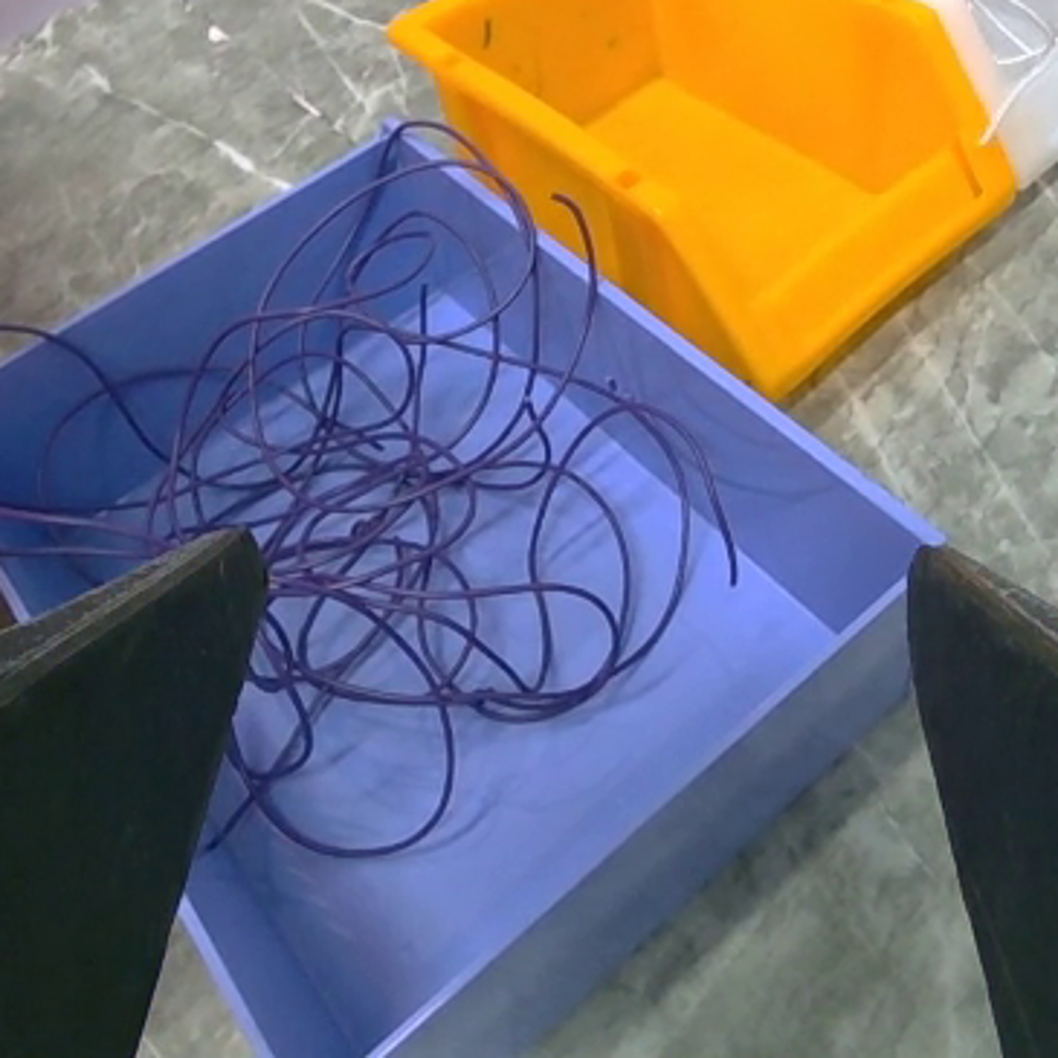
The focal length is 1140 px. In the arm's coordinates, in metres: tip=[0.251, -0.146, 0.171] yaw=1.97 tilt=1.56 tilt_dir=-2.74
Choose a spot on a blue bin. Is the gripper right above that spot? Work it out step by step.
Blue bin: at (389, 978)
Going straight down, the gripper lands at: (663, 838)
Gap right in the picture ~ -0.073 m
Gap up in the picture ~ -0.013 m
Picture right, in the arm's axes = (cos(yaw), sin(yaw)) = (cos(1.97), sin(1.97)) = (-0.389, 0.921)
Picture up, in the arm's axes = (-sin(yaw), cos(yaw)) = (-0.921, -0.389)
Move = gap right * picture right + gap up * picture up = -0.073 * (-0.389, 0.921) + (-0.013) * (-0.921, -0.389) = (0.040, -0.062) m
Goal = tip + move = (0.251, -0.146) + (0.040, -0.062) = (0.291, -0.208) m
Distance to move = sqrt(0.040**2 + (-0.062)**2) = 0.074 m
Lined up (within 0.02 m)? 0.074 >= 0.02, so no
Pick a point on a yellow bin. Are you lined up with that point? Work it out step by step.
Yellow bin: at (757, 120)
Going straight down, the gripper lands at: (663, 838)
Gap right in the picture ~ 0.034 m
Gap up in the picture ~ 0.293 m
Picture right, in the arm's axes = (cos(yaw), sin(yaw)) = (cos(1.97), sin(1.97)) = (-0.389, 0.921)
Picture up, in the arm's axes = (-sin(yaw), cos(yaw)) = (-0.921, -0.389)
Move = gap right * picture right + gap up * picture up = 0.034 * (-0.389, 0.921) + 0.293 * (-0.921, -0.389) = (-0.283, -0.083) m
Goal = tip + move = (0.251, -0.146) + (-0.283, -0.083) = (-0.032, -0.229) m
Distance to move = sqrt((-0.283)**2 + (-0.083)**2) = 0.295 m
Lined up (within 0.02 m)? 0.295 >= 0.02, so no
